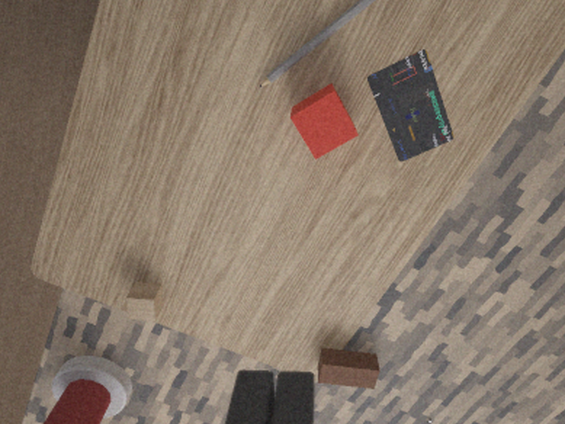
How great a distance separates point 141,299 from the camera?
444 mm

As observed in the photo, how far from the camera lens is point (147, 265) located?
0.46 m

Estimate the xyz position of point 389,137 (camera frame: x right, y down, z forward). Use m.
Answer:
(0.100, -0.069, 0.385)

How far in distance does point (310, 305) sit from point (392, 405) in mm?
199

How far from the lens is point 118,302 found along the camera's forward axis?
19.03 inches

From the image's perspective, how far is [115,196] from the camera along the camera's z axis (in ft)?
1.40

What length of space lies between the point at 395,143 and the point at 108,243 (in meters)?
0.31

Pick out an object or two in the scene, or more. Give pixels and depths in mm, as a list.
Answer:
- cube (323, 121): 342 mm
- block (144, 301): 445 mm
- pencil (330, 29): 344 mm
- card (411, 105): 372 mm

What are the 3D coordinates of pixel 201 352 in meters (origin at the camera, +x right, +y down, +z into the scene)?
(-0.098, 0.171, 0.511)

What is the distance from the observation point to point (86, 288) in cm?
47.7

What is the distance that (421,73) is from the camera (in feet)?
1.18

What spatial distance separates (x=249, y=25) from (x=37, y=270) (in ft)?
1.12

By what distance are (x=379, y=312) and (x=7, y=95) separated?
1.02 meters

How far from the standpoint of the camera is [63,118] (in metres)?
1.05

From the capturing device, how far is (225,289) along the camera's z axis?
46.9cm
